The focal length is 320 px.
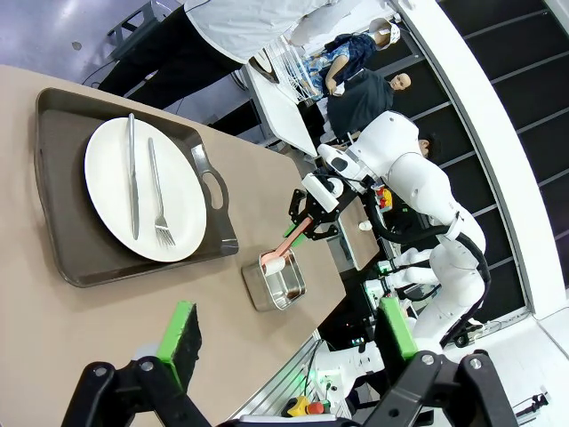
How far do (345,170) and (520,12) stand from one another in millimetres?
4868

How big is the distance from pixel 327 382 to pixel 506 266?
156.83 inches

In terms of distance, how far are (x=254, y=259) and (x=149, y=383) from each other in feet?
2.08

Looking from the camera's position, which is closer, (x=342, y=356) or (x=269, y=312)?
(x=269, y=312)

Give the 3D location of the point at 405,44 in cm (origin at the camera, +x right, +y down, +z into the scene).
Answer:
(172.8, -245.7, 390.3)

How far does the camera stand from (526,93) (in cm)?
319.5

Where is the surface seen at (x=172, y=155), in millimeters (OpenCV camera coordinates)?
(-207, -118, 573)

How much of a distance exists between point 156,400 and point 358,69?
90.33 inches

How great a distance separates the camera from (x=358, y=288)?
6.804 feet

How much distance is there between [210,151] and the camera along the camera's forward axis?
0.73 m

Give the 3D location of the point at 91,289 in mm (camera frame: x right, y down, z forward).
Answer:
(-238, 88, 345)

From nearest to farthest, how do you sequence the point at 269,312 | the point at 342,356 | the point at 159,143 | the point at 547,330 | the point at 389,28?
the point at 159,143, the point at 269,312, the point at 342,356, the point at 389,28, the point at 547,330

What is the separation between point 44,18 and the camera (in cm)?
115.6

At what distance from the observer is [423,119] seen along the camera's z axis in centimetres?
402.5

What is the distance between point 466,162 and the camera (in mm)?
3848

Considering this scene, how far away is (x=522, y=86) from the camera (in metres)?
3.20

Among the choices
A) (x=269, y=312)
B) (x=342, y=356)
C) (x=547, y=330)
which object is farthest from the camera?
(x=547, y=330)

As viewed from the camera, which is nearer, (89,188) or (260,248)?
(89,188)

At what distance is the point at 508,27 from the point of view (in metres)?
3.10

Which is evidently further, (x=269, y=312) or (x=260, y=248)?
(x=260, y=248)

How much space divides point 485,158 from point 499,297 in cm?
195.9

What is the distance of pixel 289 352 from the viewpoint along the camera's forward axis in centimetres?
69.3

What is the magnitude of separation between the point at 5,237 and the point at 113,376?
0.980 ft
